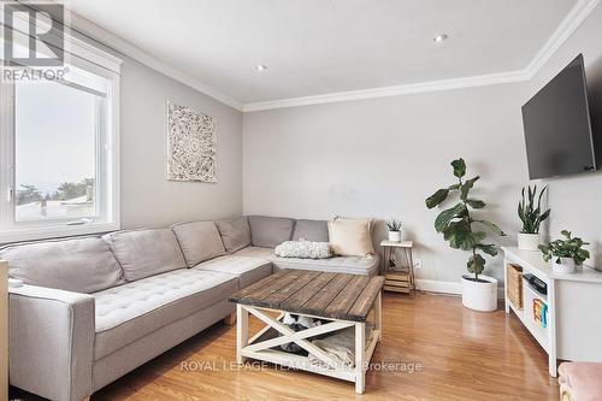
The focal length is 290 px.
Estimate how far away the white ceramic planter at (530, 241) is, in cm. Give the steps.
Endpoints: (517, 241), (541, 241)
Real size ≈ 21.2 cm
Apparent size = 541 - 517 = 24 px
Distance from the camera = focal length × real size / apparent size = 290 × 21.2 / 24 = 256.2 cm
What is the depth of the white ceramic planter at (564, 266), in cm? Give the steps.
Endpoints: (550, 264), (576, 265)
Real size ≈ 15.9 cm
Apparent size = √((576 - 550)² + (265 - 264)²) = 26 px
Distance from the camera = focal length × real size / apparent size = 290 × 15.9 / 26 = 177.3 cm
